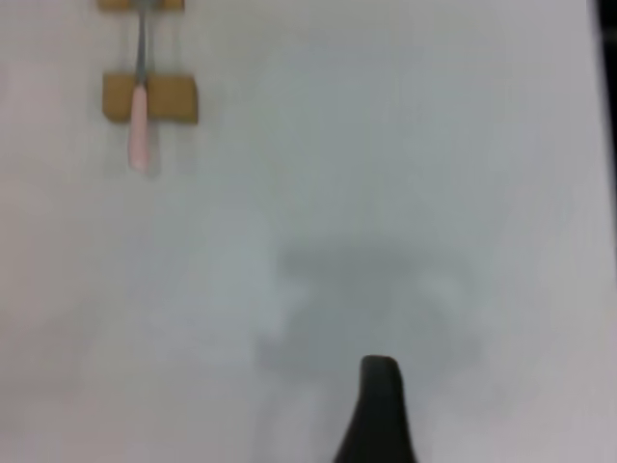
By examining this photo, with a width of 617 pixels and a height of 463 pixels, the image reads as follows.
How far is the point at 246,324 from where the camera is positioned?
16.90 inches

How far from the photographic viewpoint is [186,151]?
0.439 m

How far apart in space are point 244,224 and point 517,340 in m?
0.225

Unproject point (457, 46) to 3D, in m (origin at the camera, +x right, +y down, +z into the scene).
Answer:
(0.123, -0.152, 0.473)

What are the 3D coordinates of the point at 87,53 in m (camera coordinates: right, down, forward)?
(-0.161, -0.136, 0.440)

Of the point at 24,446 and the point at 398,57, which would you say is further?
the point at 398,57

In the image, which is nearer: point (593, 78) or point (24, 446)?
point (24, 446)

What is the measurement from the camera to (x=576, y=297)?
45.7 centimetres

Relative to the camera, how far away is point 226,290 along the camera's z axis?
43.0 cm

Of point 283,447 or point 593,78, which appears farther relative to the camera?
point 593,78

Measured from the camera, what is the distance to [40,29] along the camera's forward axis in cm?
44.0

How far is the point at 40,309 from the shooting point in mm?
414

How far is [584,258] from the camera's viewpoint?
0.461m

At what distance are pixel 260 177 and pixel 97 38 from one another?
0.160 metres

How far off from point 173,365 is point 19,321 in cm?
11.0

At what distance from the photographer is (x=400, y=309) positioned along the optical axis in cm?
44.2

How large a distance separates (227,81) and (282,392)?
0.777ft

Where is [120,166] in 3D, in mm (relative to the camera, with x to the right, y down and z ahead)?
(-134, -52, 432)

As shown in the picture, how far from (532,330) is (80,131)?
0.369m

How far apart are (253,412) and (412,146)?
0.768 feet

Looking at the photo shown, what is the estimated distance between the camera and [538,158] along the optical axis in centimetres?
46.7
